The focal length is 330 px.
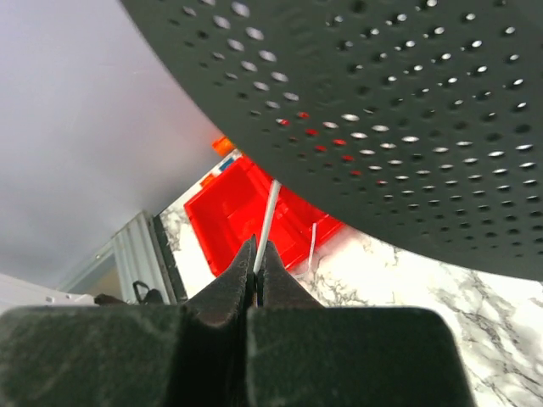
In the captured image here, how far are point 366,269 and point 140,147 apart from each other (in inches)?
17.49

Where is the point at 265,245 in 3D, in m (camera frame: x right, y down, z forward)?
(-0.003, 0.016, 0.135)

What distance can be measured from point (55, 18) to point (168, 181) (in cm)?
32.2

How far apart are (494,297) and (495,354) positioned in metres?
0.056

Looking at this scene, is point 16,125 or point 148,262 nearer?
point 16,125

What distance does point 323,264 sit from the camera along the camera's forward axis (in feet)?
1.474

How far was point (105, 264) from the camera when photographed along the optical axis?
0.679 metres

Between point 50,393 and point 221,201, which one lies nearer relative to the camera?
point 50,393

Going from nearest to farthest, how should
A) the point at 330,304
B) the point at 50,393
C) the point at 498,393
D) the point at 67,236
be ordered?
the point at 50,393 < the point at 498,393 < the point at 330,304 < the point at 67,236

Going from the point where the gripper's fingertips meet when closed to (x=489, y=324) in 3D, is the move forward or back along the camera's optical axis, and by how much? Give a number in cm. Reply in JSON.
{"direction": "forward", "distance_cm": 18.4}

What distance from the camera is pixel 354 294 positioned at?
1.352 ft

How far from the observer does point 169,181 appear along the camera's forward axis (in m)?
0.678

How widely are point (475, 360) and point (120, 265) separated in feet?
1.959

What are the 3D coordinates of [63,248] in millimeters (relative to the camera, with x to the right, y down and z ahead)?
(-426, 86, 668)

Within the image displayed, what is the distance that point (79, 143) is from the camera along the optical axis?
1.813 feet

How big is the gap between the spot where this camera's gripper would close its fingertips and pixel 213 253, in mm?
323

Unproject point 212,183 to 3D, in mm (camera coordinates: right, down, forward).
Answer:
(-94, -33, 513)

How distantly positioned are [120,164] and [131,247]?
0.166 m

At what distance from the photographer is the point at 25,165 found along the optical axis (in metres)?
0.538

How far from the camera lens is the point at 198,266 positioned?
55.4cm

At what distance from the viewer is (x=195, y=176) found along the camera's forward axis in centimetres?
69.6

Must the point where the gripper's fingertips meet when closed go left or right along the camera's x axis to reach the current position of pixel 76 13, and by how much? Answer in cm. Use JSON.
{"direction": "left", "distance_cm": 25.9}

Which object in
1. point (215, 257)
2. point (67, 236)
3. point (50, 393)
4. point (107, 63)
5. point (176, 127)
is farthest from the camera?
point (67, 236)

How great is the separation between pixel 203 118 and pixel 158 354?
0.624 m

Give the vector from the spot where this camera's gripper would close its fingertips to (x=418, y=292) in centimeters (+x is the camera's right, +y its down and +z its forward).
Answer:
(17.1, 8.0, 22.9)

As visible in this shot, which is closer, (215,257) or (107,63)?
(215,257)

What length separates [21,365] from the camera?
0.031 metres
